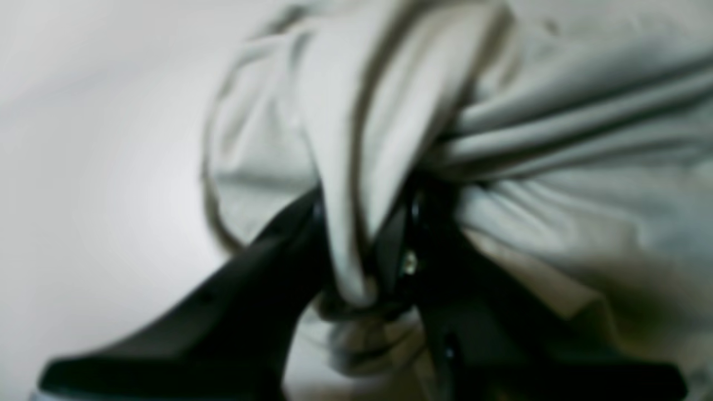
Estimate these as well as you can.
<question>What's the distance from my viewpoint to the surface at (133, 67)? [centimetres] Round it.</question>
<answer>17</answer>
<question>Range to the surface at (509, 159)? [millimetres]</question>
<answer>114</answer>
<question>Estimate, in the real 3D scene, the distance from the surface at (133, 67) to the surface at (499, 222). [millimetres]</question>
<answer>208</answer>
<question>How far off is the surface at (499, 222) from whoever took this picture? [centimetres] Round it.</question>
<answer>11</answer>
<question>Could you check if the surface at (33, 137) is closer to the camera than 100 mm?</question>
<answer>No.</answer>
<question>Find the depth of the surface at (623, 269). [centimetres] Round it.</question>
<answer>11</answer>
